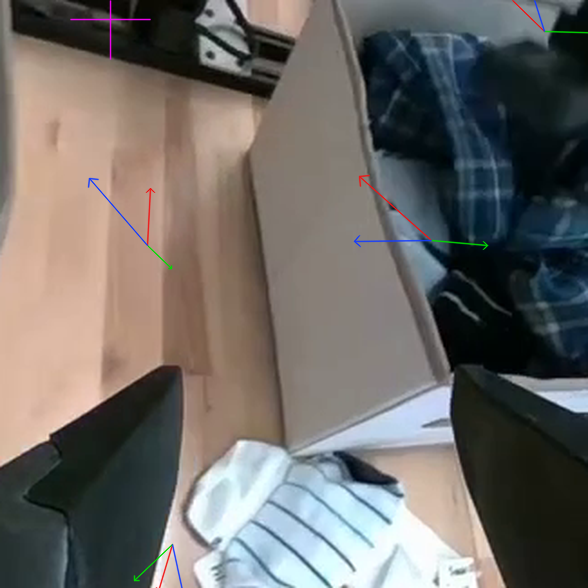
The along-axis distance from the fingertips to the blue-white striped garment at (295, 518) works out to 0.22 m.
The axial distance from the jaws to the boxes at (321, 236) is 0.27 m.
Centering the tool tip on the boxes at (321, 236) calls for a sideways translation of 0.03 m to the right.
